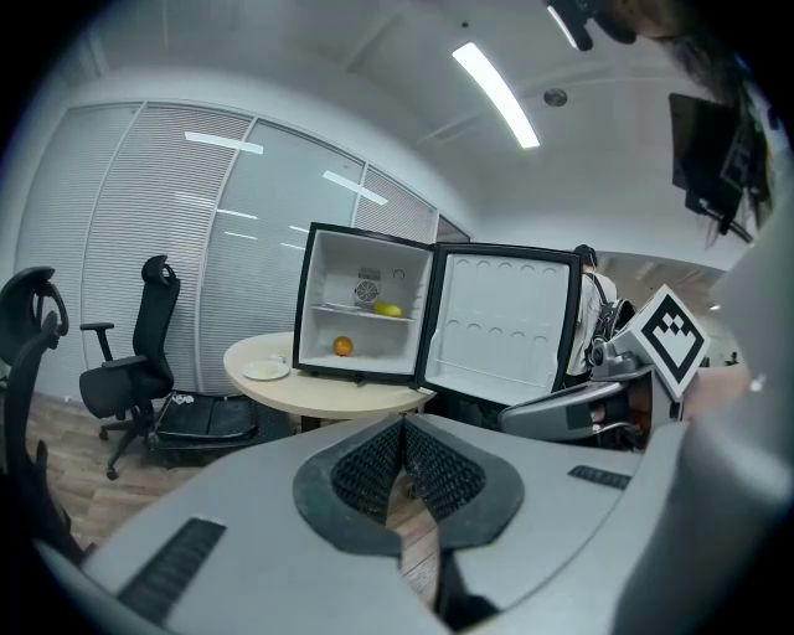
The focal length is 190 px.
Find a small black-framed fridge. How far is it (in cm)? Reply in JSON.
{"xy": [484, 325], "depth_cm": 48.3}
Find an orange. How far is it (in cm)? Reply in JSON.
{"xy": [343, 345], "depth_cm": 64.0}
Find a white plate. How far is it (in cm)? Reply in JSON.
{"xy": [263, 368], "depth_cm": 50.9}
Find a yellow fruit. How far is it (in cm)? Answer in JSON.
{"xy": [381, 308], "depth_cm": 69.9}
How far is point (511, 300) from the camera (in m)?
0.449
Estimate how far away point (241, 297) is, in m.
1.096
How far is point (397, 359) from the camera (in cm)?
72.0
